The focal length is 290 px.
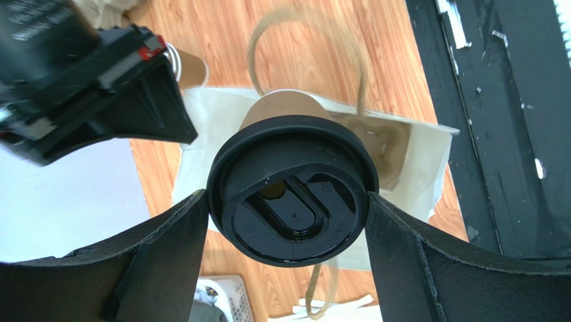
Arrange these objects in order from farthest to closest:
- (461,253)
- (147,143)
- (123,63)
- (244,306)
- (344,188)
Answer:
(147,143) > (244,306) > (123,63) > (344,188) > (461,253)

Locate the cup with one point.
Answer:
(281, 108)

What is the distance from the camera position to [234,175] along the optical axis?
0.427 ft

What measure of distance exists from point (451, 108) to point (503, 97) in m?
0.063

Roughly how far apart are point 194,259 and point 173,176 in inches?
24.44

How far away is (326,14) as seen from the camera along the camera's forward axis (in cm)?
48.0

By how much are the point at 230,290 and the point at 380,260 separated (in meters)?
0.523

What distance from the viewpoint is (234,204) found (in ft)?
0.414

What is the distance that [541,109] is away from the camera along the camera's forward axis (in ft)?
1.207

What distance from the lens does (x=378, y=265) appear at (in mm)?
125

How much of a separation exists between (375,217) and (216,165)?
76 mm

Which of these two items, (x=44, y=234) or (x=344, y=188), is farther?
(x=44, y=234)

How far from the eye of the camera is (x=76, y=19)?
0.154 meters

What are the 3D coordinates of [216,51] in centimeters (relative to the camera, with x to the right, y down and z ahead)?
(-15.0, -22.8, 59.0)

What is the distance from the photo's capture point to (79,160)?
25.24 inches

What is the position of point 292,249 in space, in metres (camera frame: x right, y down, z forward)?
(0.001, 0.044, 0.148)

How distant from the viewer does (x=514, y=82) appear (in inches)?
14.89

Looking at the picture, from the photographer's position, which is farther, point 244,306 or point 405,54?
point 244,306
